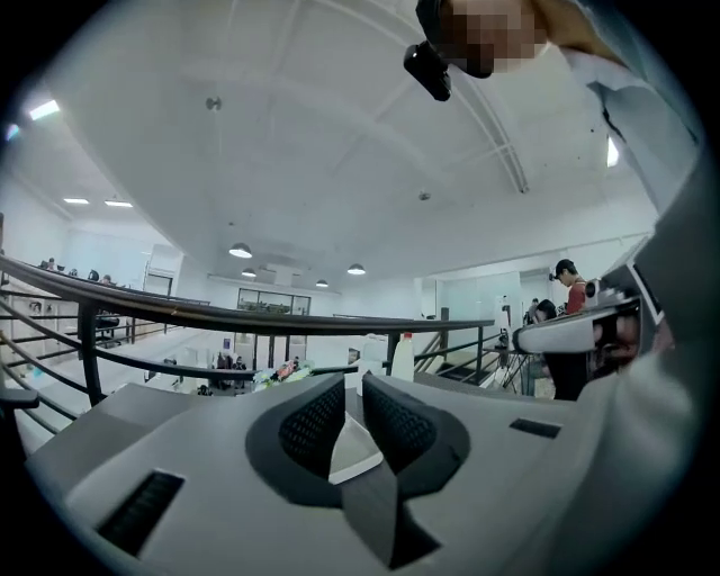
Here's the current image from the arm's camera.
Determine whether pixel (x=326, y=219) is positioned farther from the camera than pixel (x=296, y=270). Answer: no
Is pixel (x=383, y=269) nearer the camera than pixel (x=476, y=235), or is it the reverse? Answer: Pixel (x=476, y=235) is closest.
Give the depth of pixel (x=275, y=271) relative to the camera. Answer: Roughly 610 centimetres.
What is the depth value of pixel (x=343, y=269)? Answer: It's roughly 690 centimetres from the lens.
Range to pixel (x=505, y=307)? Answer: I'd say 264 centimetres.
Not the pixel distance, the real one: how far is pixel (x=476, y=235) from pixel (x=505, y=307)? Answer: approx 166 centimetres
